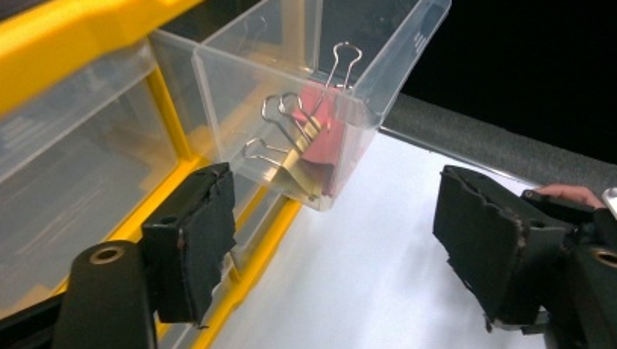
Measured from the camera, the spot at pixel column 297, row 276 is 0.375 meters away.
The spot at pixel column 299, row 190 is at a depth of 0.172 meters.
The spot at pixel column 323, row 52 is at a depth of 0.238 meters.
